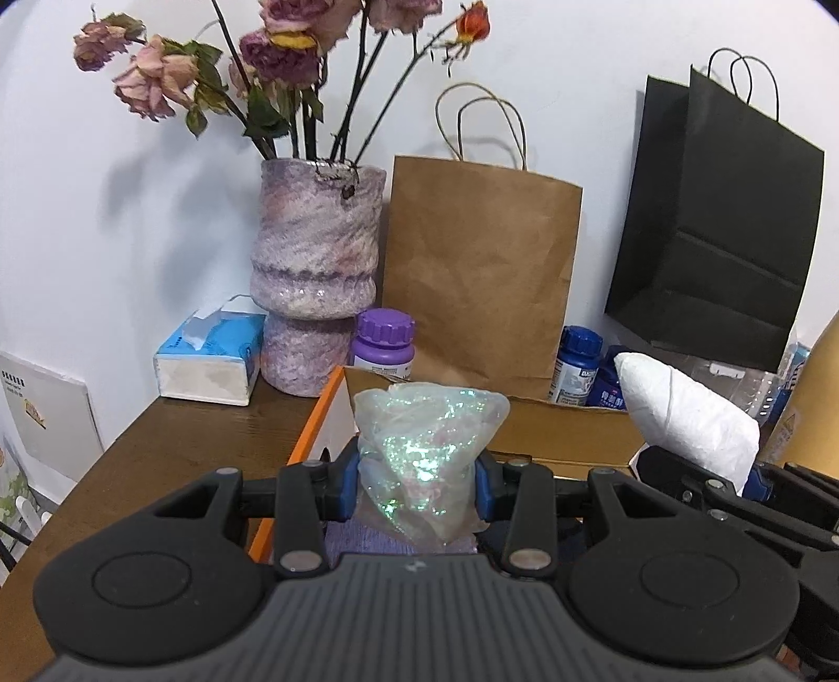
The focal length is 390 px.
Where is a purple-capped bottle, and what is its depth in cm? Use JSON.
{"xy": [383, 349], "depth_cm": 36.6}
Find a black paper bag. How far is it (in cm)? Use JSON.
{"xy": [709, 278], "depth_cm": 33.6}
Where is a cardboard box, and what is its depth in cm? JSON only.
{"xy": [572, 441], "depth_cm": 35.0}
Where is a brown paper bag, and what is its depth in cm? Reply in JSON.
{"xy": [482, 242], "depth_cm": 37.6}
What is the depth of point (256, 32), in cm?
18.5
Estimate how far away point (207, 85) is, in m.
0.243
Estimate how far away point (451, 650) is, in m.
0.039
